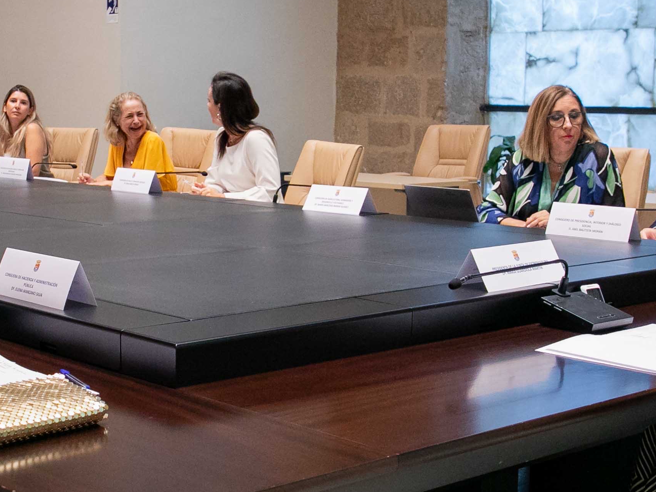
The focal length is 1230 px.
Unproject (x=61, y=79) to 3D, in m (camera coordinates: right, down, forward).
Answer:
(-1.78, -1.12, 8.08)

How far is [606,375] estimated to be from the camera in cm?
212

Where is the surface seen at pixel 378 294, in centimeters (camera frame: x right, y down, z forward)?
(10, 10, 243)

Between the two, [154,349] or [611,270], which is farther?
[611,270]

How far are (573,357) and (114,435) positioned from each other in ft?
3.00

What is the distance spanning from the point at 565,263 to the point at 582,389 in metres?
0.72

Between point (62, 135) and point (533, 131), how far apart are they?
3.20m

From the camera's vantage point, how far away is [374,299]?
2386 millimetres

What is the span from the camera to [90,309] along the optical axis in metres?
2.21

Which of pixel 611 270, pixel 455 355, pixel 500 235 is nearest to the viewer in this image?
pixel 455 355

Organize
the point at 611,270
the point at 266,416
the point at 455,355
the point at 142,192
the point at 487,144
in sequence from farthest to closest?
the point at 487,144 → the point at 142,192 → the point at 611,270 → the point at 455,355 → the point at 266,416

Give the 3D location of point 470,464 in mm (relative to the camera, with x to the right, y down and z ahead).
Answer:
(195, 302, 1722)

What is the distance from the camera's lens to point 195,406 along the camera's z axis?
188cm

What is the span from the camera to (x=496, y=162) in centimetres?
450

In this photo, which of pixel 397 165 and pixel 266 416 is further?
pixel 397 165

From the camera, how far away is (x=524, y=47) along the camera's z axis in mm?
8340

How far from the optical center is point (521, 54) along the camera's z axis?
27.5 feet

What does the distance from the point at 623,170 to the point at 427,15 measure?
11.3ft

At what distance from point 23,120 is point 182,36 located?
1.78 meters

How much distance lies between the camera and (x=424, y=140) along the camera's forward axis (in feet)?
23.7

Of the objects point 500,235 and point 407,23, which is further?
point 407,23

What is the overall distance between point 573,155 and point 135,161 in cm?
238

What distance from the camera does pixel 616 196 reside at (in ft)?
13.9
